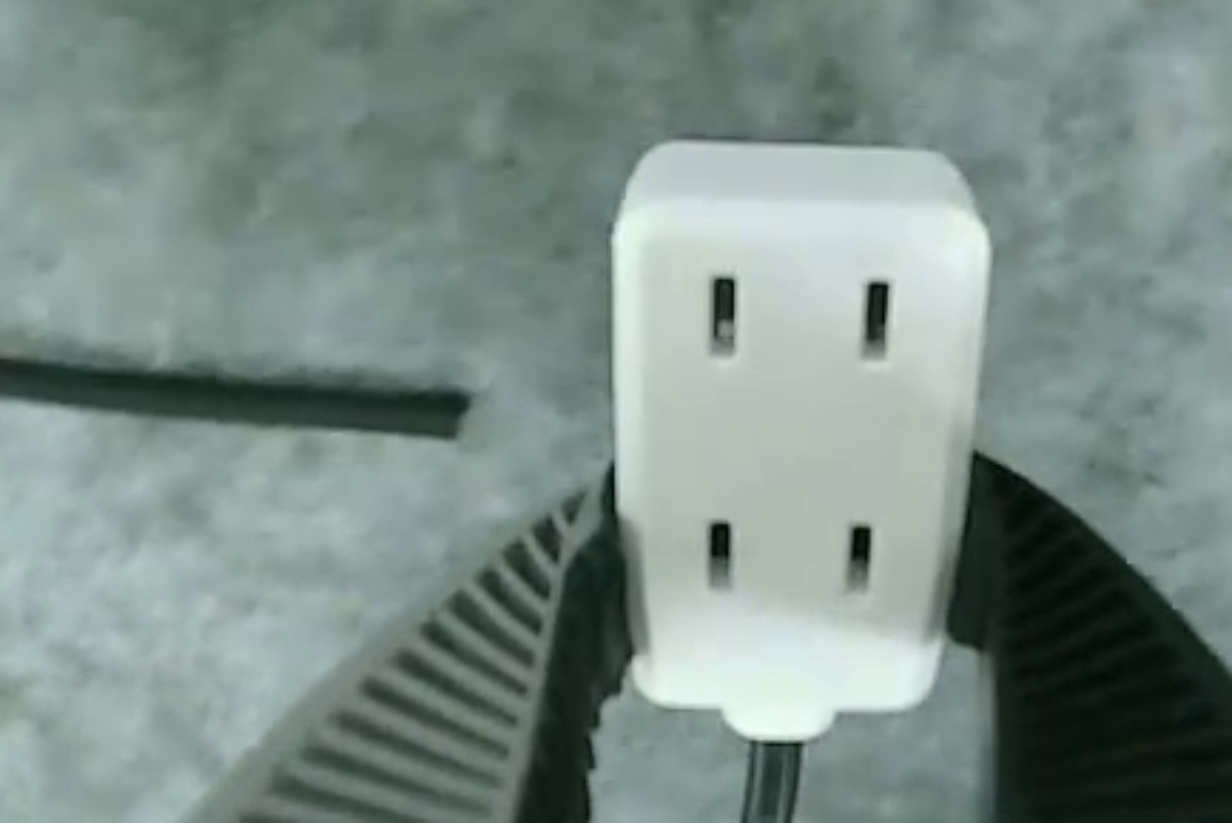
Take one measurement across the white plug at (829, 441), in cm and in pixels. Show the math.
True size ≈ 3.0 cm
Endpoints: (616, 441), (971, 441)
Size in the image = 971 − 616 = 355 px
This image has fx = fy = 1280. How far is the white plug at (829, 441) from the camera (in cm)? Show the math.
Distance from the camera = focal length × true size ÷ size in the image = 1280 × 3.0 ÷ 355 = 10.8 cm
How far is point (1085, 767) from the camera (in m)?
0.086
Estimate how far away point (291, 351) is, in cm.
14.8
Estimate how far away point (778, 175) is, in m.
0.106
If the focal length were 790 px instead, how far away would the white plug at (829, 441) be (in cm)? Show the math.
Distance from the camera = focal length × true size ÷ size in the image = 790 × 3.0 ÷ 355 = 6.7 cm
